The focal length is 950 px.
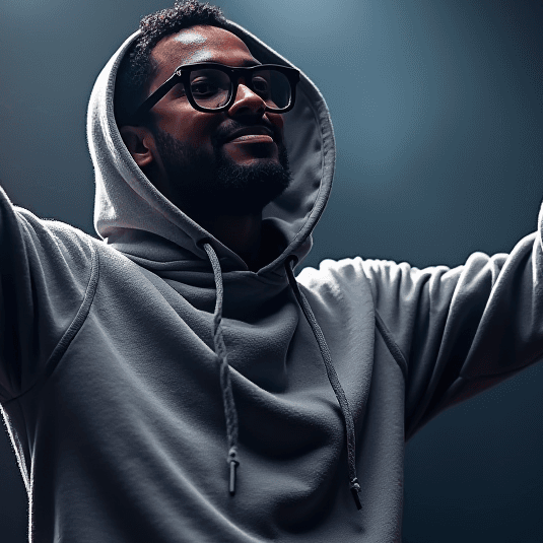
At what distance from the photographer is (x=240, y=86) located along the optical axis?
158 cm

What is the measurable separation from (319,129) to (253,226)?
27cm

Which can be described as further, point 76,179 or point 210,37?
point 76,179

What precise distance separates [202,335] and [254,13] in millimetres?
1938

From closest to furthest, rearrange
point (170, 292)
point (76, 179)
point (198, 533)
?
point (198, 533), point (170, 292), point (76, 179)

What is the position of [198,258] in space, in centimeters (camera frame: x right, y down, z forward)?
(-11, -2, 149)

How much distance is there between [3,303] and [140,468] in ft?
0.89

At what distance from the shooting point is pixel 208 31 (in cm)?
168

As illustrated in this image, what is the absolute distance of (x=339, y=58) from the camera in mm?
3083

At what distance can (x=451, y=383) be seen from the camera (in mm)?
1609

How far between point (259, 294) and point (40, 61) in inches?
70.0

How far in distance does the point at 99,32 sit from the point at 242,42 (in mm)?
1369

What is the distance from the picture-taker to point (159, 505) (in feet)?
3.88

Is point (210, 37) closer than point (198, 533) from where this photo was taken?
No

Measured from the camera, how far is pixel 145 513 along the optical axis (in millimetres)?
1177

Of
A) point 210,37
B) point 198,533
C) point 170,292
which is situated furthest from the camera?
point 210,37

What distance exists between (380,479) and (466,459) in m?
1.72

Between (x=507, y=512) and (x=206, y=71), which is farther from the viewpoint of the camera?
(x=507, y=512)

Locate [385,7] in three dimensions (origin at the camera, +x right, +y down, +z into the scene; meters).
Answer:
(0.37, -0.87, 3.13)

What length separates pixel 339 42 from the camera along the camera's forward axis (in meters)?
3.09

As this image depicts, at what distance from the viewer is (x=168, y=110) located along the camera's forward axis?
5.21 feet

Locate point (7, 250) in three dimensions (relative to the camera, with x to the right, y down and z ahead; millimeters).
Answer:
(-341, -27, 1216)

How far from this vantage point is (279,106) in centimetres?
179
